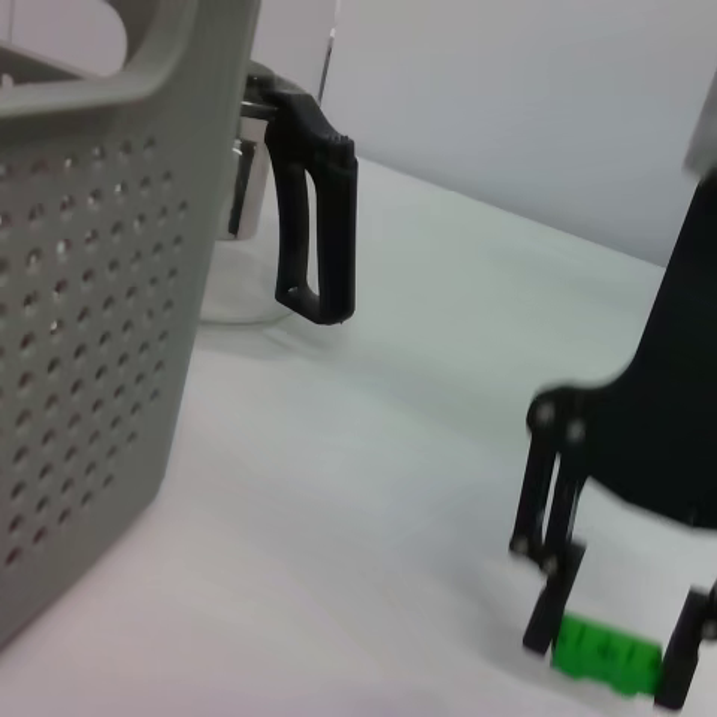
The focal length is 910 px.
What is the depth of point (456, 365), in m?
0.51
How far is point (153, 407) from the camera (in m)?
0.28
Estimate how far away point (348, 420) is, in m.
0.42
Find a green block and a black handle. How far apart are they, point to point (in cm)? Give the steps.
Green block: pixel (595, 650), depth ≈ 28.5 cm
Black handle: pixel (303, 142), depth ≈ 42.4 cm
Offset across the image ≈ 22.4 cm
Depth offset = 42.4 − 28.5 = 13.9 cm
Total distance = √(offset across the image² + depth offset²) = √(22.4² + 13.9²) = 26.4 cm
